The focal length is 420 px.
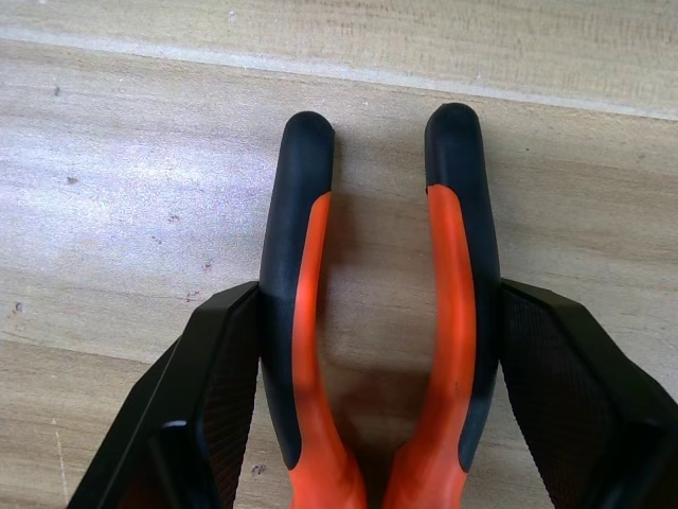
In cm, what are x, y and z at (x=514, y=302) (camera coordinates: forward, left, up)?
(8.5, -3.7, -1.0)

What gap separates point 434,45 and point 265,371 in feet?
0.30

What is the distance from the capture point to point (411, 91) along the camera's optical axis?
0.11 meters

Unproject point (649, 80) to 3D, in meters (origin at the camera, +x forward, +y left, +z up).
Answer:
(0.109, -0.083, 0.046)

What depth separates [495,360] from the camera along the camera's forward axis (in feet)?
0.29

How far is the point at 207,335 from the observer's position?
0.07 metres

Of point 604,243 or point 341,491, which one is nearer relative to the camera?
point 341,491

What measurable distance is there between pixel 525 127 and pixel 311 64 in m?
0.06

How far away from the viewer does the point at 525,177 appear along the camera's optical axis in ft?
0.36

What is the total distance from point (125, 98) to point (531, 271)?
0.385 ft

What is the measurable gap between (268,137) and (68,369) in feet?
0.28

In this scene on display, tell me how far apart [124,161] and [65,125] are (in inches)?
0.75

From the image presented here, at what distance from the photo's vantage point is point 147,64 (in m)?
0.11

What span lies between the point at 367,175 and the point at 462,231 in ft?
0.10

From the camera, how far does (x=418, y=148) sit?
0.11m

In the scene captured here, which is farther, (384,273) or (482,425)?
(384,273)

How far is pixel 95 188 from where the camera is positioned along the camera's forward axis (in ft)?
0.37

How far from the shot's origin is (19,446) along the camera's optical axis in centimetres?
11.7

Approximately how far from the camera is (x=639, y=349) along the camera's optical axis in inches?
4.26

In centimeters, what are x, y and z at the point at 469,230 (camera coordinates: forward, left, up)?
(9.2, -3.0, 0.5)

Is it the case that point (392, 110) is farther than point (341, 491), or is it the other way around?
point (392, 110)
